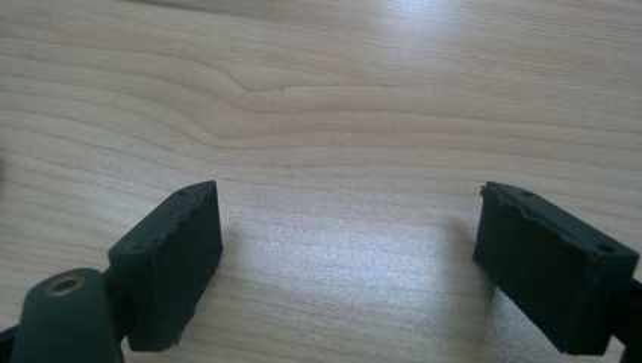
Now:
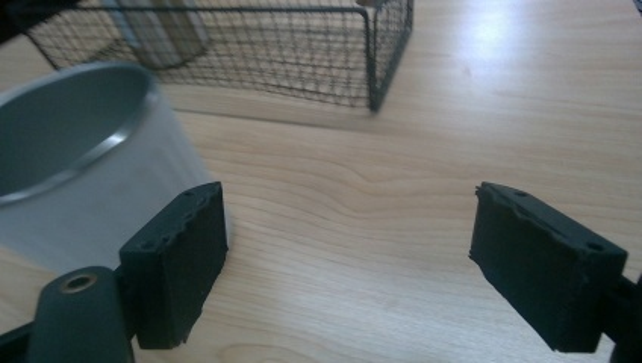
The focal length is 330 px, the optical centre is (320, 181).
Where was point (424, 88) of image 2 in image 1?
out of view
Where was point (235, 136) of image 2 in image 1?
[38, 17]
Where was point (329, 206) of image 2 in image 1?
[179, 130]
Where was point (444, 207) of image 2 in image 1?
[359, 130]
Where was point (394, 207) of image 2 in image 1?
[283, 131]
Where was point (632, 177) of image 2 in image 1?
[613, 87]
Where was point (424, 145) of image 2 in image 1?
[338, 38]
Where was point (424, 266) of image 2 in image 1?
[322, 225]
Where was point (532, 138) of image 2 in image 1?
[488, 31]
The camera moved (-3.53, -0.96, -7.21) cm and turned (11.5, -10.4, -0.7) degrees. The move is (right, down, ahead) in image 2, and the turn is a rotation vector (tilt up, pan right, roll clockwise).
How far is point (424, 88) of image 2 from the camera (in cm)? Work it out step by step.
In image 1: out of view, so can't triangulate
Depth ≈ 26.8 cm
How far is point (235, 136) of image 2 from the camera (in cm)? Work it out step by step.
In image 1: (38, 17)
Lens distortion: small
Corrected for the turn = (38, 17) rotated by (-11.5, 10.4, 0.7) degrees = (144, 104)
Parallax in x = 144 - 235 = -91 px
Pixels from centre = 144 - 320 = -176 px
Depth = (focal length · move right - pixels from centre · move ahead) / parallax = (330 · (-3.53) - (-176) · (-7.21)) / (-91) = (-1164.9 - 1268.96) / (-91) = -2433.86 / (-91) = 26.7 cm
